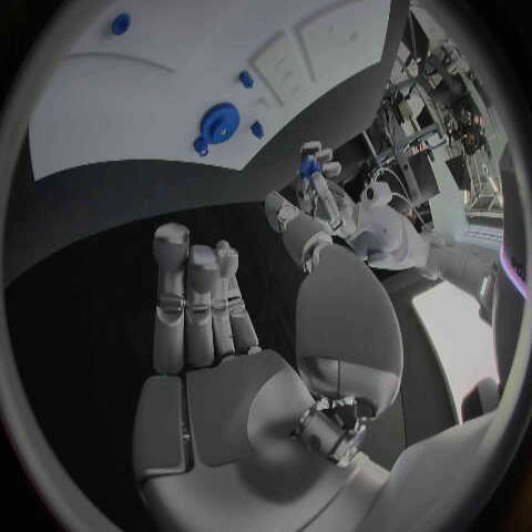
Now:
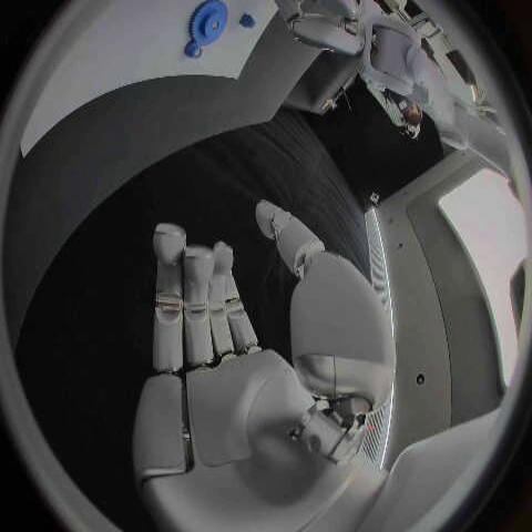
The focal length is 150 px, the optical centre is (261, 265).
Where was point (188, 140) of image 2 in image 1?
[188, 206]
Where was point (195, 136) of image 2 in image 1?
[195, 204]
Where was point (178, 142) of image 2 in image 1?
[178, 206]
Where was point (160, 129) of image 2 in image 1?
[163, 195]
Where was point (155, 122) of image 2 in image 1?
[160, 190]
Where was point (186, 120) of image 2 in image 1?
[189, 192]
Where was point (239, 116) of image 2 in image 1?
[241, 195]
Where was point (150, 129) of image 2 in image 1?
[154, 193]
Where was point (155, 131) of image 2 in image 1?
[159, 196]
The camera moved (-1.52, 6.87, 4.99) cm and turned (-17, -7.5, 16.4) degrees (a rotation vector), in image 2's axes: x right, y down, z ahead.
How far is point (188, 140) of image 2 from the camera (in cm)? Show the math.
In image 1: (188, 206)
Lens distortion: too large to triangulate
Estimated depth ≈ 29.4 cm
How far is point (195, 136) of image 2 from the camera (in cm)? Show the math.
In image 1: (195, 204)
Lens distortion: too large to triangulate
Estimated depth ≈ 30.5 cm
